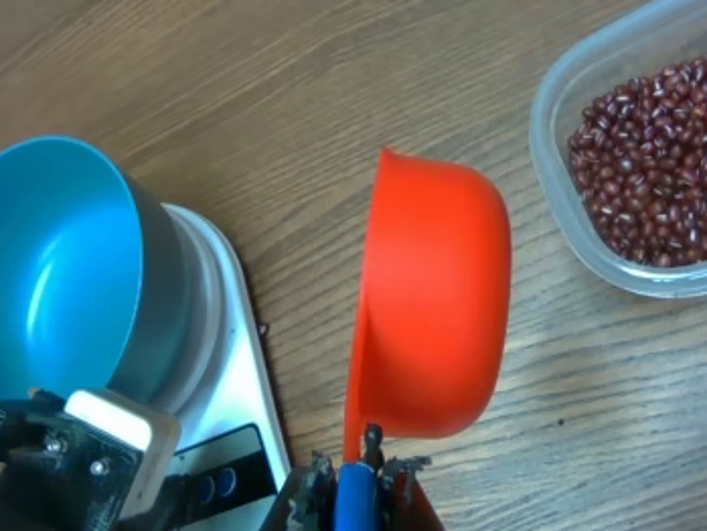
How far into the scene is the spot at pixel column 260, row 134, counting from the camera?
~430 millimeters
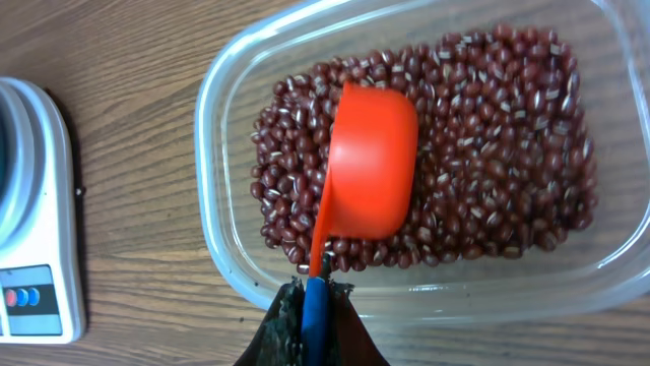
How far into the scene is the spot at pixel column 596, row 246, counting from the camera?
~147 millimeters
